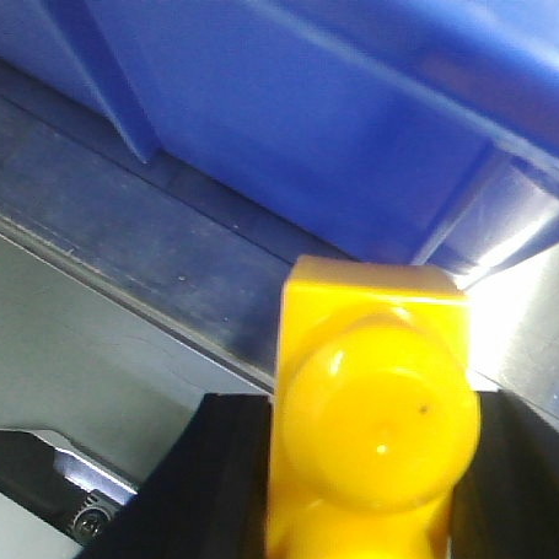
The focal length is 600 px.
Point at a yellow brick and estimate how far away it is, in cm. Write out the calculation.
Pixel: (376, 419)
Edges: (273, 422), (478, 437)
Size in pixels = √((478 − 273)² + (437 − 422)²) = 206 px
Physical size ≈ 3.0 cm
Depth = focal length × physical size / size in pixels = 600 × 3.0 / 206 = 8.7 cm
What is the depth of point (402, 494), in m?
0.082
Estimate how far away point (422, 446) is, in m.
0.082
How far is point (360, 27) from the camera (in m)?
0.072
